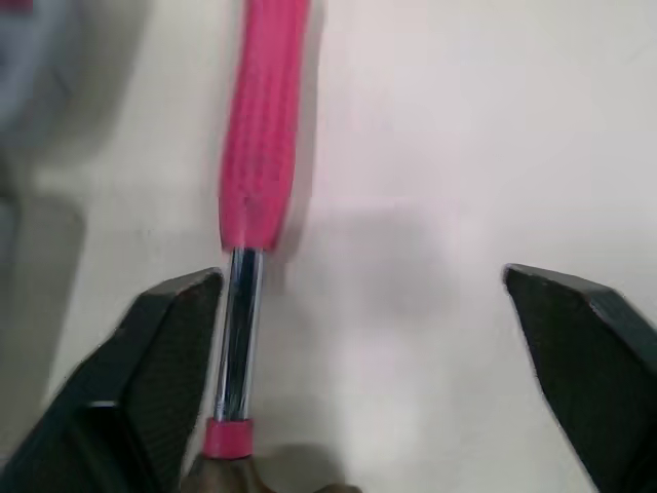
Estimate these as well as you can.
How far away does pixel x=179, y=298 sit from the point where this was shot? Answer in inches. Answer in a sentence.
The depth at pixel x=179, y=298 is 2.9 inches.
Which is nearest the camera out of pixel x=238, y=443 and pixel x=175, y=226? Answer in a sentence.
Of pixel x=238, y=443 and pixel x=175, y=226, the shallower in depth is pixel x=238, y=443.
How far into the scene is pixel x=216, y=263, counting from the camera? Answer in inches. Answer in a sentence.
Pixel x=216, y=263 appears at a camera distance of 4.6 inches.
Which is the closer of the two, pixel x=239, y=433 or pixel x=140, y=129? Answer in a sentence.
Comparing pixel x=239, y=433 with pixel x=140, y=129, the nearer to the camera is pixel x=239, y=433.
